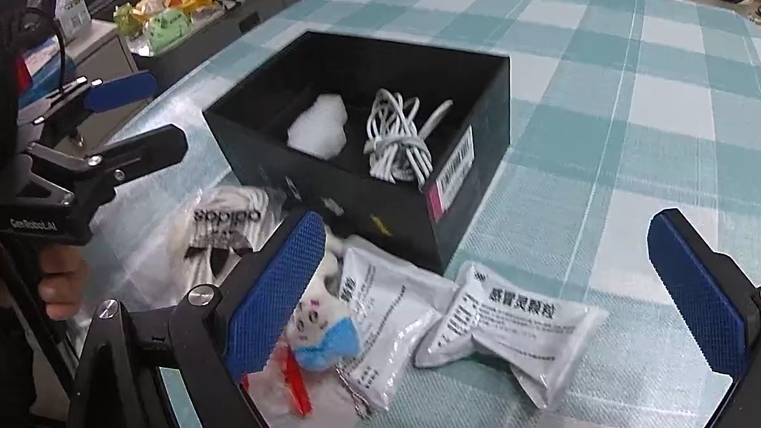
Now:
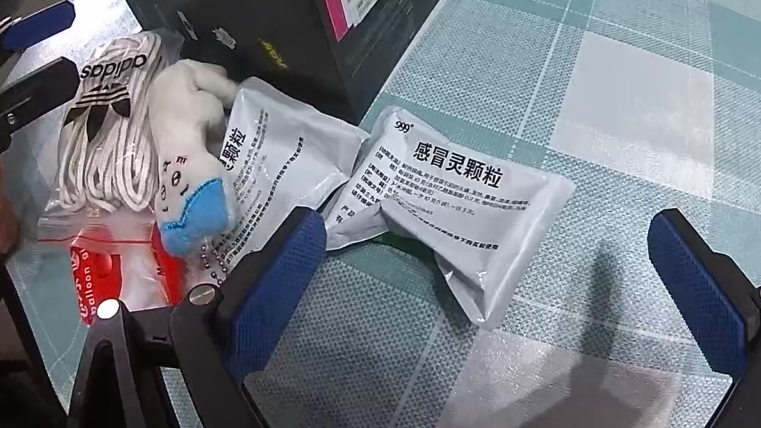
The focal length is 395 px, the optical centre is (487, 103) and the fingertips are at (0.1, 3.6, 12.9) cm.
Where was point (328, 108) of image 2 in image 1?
[423, 264]
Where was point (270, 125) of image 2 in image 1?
[377, 276]
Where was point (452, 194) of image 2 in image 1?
[519, 324]
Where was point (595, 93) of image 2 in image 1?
[622, 240]
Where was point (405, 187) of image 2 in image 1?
[484, 320]
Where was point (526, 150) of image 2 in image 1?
[571, 289]
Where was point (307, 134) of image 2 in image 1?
[409, 284]
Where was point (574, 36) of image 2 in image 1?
[605, 194]
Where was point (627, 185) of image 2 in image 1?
[647, 308]
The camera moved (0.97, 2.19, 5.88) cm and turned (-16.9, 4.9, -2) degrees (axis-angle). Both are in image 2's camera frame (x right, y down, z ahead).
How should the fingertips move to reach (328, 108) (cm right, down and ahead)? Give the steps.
Same point in image 1: (423, 264)
Lens distortion: small
Corrected for the turn = (423, 264) rotated by (16.9, -4.9, 2) degrees = (390, 138)
Disparity in x = 390 - 328 = 62 px
Pixels from centre = 390 - 487 = -97 px
Depth = (focal length × move right - pixels from centre × move ahead) / disparity = (395 × 0.97 - (-97) × 5.88) / 62 = (383.15 - (-570.36)) / 62 = 953.51 / 62 = 15.4 cm
Right of the camera ≈ -6.6 cm
Down from the camera ≈ 0.2 cm
Offset = (right, down, depth) - fingertips = (-6.6, 0.2, 15.4) - (0.1, 3.6, 12.9) = (-6.7, -3.4, 2.5) cm
Between the fingers? no
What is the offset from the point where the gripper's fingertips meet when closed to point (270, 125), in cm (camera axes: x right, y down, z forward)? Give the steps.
Same point in image 1: (377, 276)
Lens distortion: too large to triangulate
Estimated depth ≈ 13.5 cm
Right of the camera ≈ -8.4 cm
Down from the camera ≈ 0.9 cm
Offset = (right, down, depth) - fingertips = (-8.4, 0.9, 13.5) - (0.1, 3.6, 12.9) = (-8.5, -2.7, 0.6) cm
Between the fingers? no
